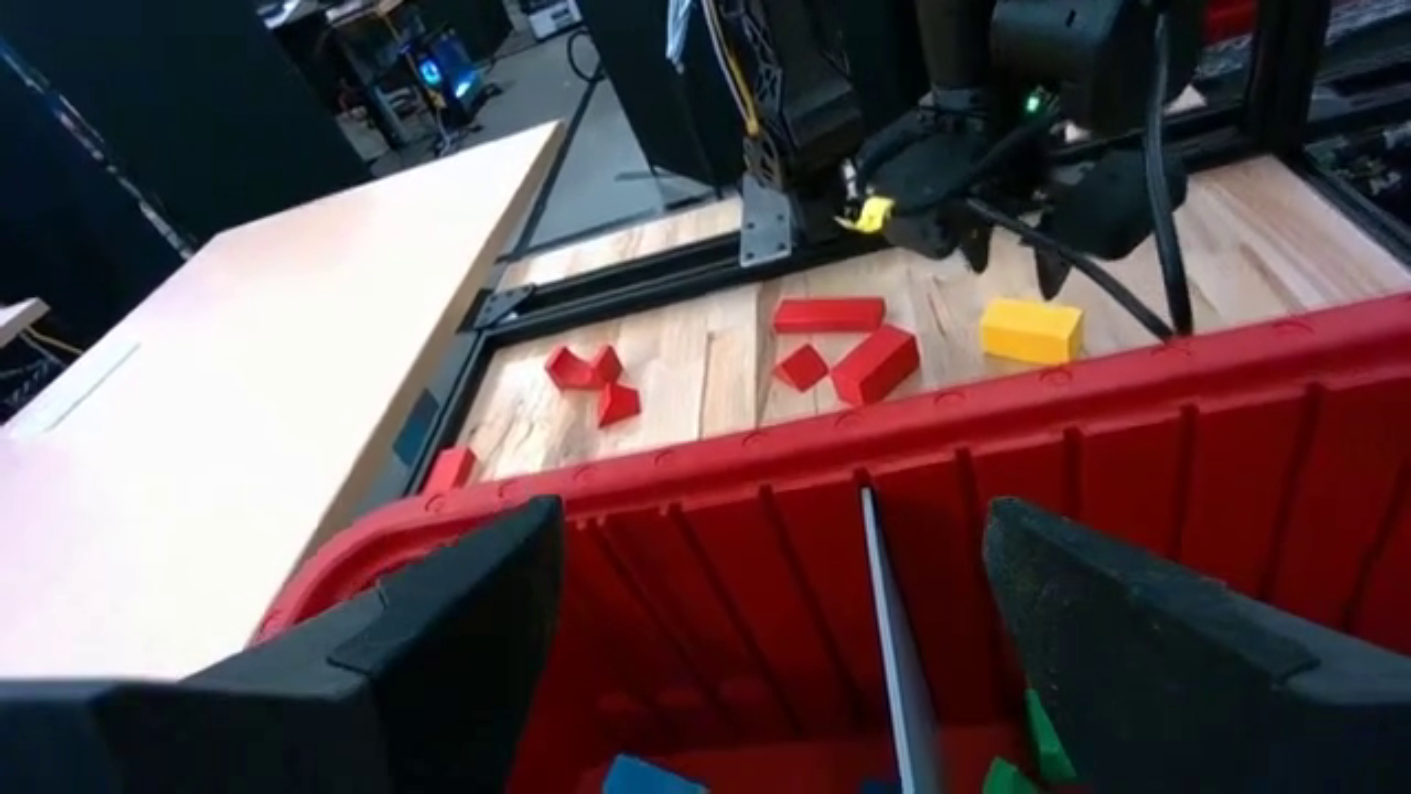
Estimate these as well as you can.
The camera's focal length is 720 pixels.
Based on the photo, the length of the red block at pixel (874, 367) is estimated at 70 millimetres.
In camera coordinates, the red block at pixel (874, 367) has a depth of 515 millimetres.
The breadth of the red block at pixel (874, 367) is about 41 millimetres.
